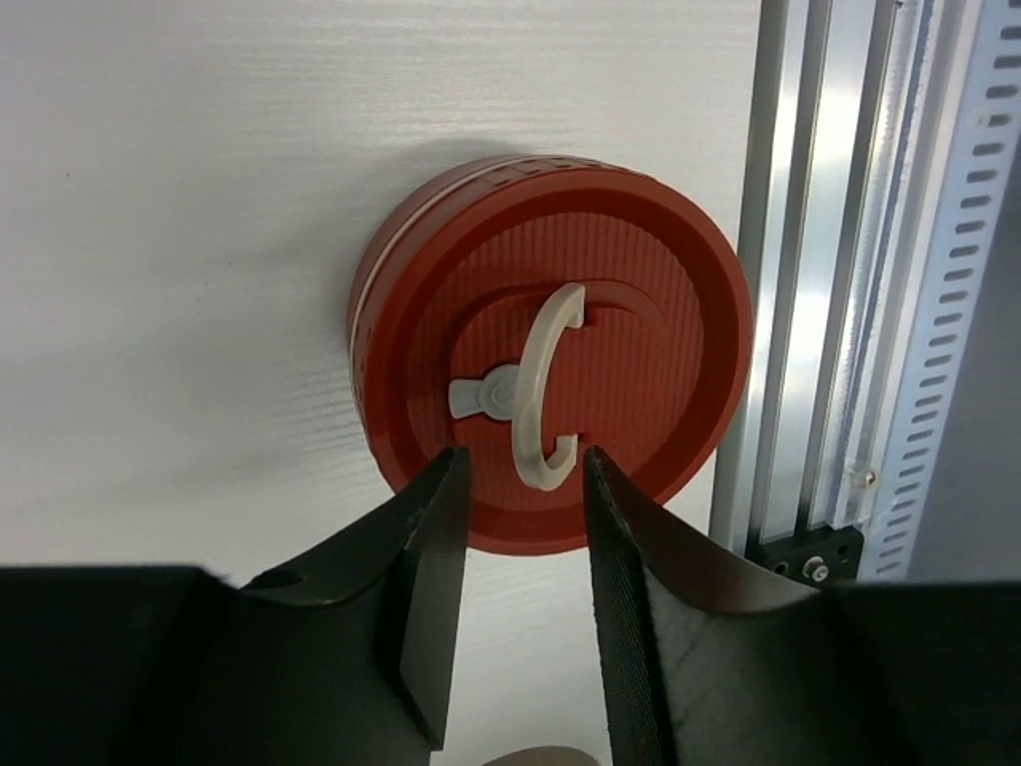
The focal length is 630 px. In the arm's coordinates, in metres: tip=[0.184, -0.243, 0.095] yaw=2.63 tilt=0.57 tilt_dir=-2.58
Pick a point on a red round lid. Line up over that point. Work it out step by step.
Red round lid: at (552, 351)
Where the gripper would land: (518, 457)
Error right in the image: about 0.010 m
Error up in the image: about 0.024 m
Image right, in the arm's axes = (cos(yaw), sin(yaw)) = (cos(2.63), sin(2.63)) = (-0.872, 0.490)
Image up, in the arm's axes = (-sin(yaw), cos(yaw)) = (-0.490, -0.872)
Move = error right * image right + error up * image up = 0.010 * (-0.872, 0.490) + 0.024 * (-0.490, -0.872) = (-0.020, -0.016) m
Target = tip + move = (0.184, -0.243) + (-0.020, -0.016) = (0.164, -0.259) m
Length of the move = sqrt((-0.020)^2 + (-0.016)^2) = 0.026 m
Lined up before moving (within 0.02 m)? 0.026 >= 0.02, so no
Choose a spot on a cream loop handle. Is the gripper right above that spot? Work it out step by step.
Cream loop handle: at (536, 385)
Where the gripper would land: (518, 457)
Error right in the image: about 0.005 m
Error up in the image: about 0.017 m
Image right, in the arm's axes = (cos(yaw), sin(yaw)) = (cos(2.63), sin(2.63)) = (-0.872, 0.490)
Image up, in the arm's axes = (-sin(yaw), cos(yaw)) = (-0.490, -0.872)
Move = error right * image right + error up * image up = 0.005 * (-0.872, 0.490) + 0.017 * (-0.490, -0.872) = (-0.013, -0.012) m
Target = tip + move = (0.184, -0.243) + (-0.013, -0.012) = (0.171, -0.255) m
Length of the move = sqrt((-0.013)^2 + (-0.012)^2) = 0.018 m
Lined up (within 0.02 m)? 0.018 < 0.02, so yes
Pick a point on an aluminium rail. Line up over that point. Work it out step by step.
Aluminium rail: at (812, 319)
Where the gripper would land: (518, 457)
Error right in the image: about 0.161 m
Error up in the image: about -0.003 m
Image right, in the arm's axes = (cos(yaw), sin(yaw)) = (cos(2.63), sin(2.63)) = (-0.872, 0.490)
Image up, in the arm's axes = (-sin(yaw), cos(yaw)) = (-0.490, -0.872)
Move = error right * image right + error up * image up = 0.161 * (-0.872, 0.490) + (-0.003) * (-0.490, -0.872) = (-0.139, 0.082) m
Target = tip + move = (0.184, -0.243) + (-0.139, 0.082) = (0.045, -0.161) m
Length of the move = sqrt((-0.139)^2 + 0.082^2) = 0.161 m
Lined up before moving (within 0.02 m)? 0.161 >= 0.02, so no
